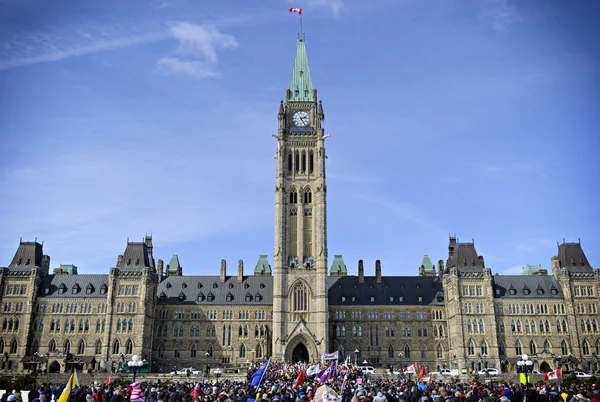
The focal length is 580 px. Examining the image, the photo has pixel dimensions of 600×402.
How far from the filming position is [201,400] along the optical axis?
20953 mm

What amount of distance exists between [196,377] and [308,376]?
30.8 metres

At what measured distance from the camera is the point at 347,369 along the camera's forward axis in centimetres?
4941

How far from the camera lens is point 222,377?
7525 cm

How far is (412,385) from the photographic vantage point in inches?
1389

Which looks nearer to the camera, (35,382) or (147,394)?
(147,394)

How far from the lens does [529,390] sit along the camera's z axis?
23156mm

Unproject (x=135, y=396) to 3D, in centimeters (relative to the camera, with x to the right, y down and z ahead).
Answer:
(-643, 764, 2273)

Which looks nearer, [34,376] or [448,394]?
[448,394]

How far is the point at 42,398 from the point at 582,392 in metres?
24.1

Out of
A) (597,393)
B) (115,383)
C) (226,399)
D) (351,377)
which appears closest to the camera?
(226,399)

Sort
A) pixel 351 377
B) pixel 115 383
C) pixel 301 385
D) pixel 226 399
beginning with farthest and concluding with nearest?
pixel 115 383 → pixel 351 377 → pixel 301 385 → pixel 226 399

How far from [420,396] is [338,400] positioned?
6985 millimetres

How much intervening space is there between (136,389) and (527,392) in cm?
1552

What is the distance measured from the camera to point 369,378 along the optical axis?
67.9 metres

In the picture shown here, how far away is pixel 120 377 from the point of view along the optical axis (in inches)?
2662

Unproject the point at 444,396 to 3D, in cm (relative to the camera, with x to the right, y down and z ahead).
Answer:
(544, 736, 2189)

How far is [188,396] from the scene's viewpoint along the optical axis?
25828 millimetres

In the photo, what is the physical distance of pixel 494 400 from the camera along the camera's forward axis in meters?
24.3

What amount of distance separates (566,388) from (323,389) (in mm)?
28657

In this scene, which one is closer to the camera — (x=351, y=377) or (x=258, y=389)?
(x=258, y=389)

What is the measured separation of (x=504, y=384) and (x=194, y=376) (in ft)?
140

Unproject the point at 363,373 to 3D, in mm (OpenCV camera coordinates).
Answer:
(7492, 20353, 68625)
